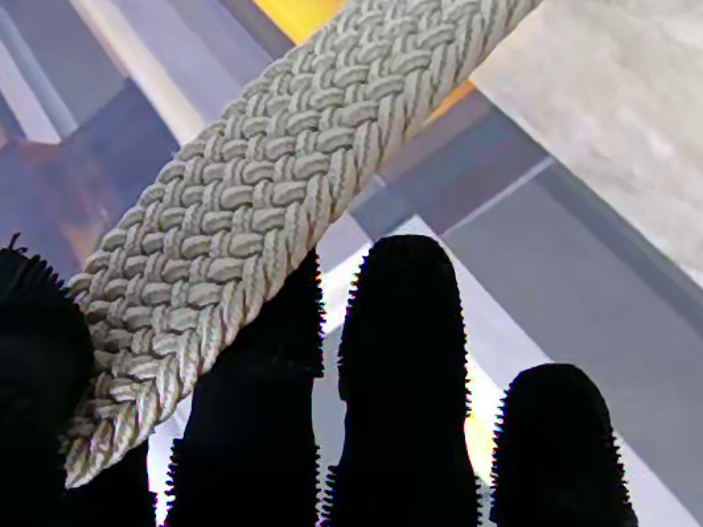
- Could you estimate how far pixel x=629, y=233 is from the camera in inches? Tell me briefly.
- The camera is 17.7 inches from pixel x=629, y=233.
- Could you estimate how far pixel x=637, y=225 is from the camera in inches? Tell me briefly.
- The camera is 17.5 inches from pixel x=637, y=225.
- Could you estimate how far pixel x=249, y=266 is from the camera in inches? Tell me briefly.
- The camera is 4.0 inches from pixel x=249, y=266.
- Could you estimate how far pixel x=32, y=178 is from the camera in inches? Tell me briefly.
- The camera is 22.9 inches from pixel x=32, y=178.
